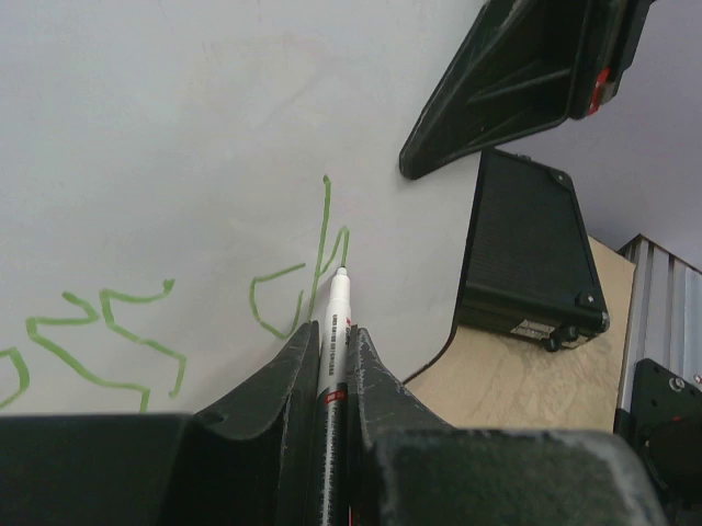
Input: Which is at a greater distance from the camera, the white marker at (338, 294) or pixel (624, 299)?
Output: I'd go with pixel (624, 299).
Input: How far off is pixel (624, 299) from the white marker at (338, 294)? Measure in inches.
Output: ~18.0in
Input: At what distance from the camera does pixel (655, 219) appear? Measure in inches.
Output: About 21.1in.
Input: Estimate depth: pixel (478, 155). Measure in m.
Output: Roughly 0.208m.
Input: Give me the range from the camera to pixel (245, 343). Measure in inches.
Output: Looks like 7.1in.
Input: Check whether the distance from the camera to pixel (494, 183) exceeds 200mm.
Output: yes
